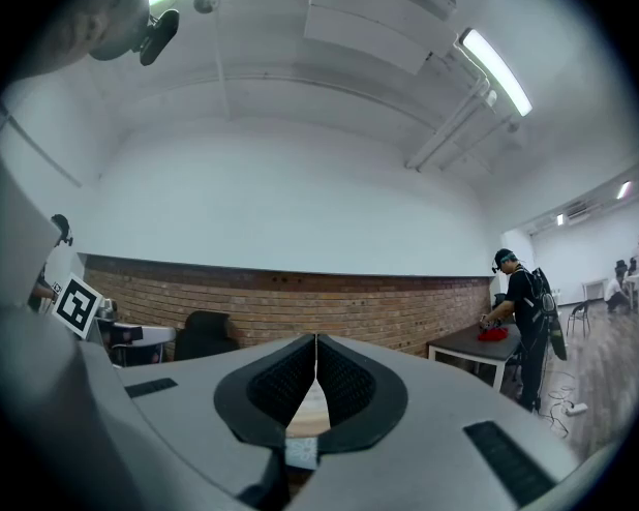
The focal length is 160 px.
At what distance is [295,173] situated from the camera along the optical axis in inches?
49.66

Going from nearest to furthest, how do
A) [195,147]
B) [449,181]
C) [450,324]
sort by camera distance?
[195,147] < [450,324] < [449,181]

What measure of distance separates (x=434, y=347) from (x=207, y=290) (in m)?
2.056

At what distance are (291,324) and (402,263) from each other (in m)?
1.050

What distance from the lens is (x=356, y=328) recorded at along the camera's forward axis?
1.182m

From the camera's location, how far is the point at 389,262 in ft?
4.068

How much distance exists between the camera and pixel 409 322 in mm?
1296

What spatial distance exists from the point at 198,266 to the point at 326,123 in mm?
1969

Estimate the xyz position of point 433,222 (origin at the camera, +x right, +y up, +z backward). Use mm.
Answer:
(1277, 369, -1506)

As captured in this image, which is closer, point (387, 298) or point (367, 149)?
point (387, 298)

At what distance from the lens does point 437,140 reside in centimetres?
118.5

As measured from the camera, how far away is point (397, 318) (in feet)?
4.200

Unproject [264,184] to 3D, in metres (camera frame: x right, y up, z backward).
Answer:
(-0.448, 0.574, -1.170)

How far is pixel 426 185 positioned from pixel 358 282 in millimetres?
1558

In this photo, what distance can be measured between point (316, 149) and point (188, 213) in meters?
1.286

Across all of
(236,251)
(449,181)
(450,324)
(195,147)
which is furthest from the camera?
(449,181)

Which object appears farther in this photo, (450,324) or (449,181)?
(449,181)

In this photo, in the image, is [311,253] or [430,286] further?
[430,286]

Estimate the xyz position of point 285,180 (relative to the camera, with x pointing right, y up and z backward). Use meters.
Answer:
(-0.281, 0.626, -1.222)

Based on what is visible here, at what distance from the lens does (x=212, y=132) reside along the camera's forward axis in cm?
118.9

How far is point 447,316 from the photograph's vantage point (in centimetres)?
141.2

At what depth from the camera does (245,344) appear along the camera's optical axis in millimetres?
979

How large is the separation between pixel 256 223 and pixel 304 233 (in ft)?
1.160
